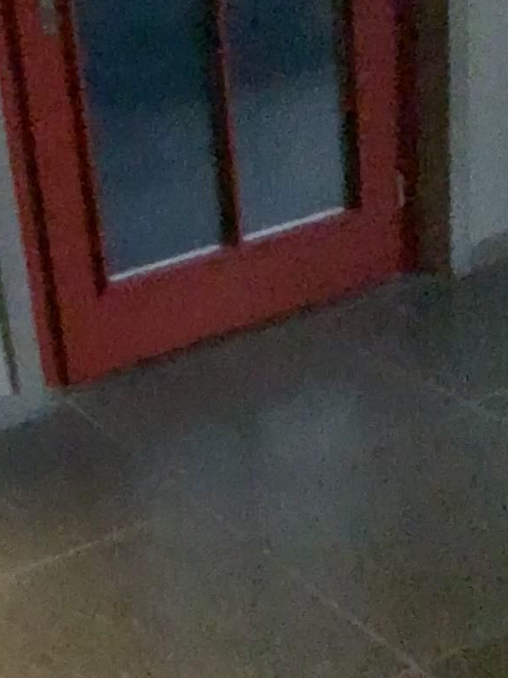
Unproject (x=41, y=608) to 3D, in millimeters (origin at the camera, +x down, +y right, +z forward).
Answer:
(491, -385, 2487)

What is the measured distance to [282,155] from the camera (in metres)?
3.82

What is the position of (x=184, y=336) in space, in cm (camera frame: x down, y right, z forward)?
(-1, -18, 351)

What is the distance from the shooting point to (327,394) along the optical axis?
3198 millimetres

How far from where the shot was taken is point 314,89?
3.83m

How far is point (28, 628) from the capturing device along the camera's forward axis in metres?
2.43

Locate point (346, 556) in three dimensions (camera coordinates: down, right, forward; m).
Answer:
(0.40, 0.17, 2.57)

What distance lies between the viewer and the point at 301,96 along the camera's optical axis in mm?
3819

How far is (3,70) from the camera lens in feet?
9.96

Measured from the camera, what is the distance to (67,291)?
3.31 meters

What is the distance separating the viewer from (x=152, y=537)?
106 inches

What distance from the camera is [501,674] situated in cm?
223
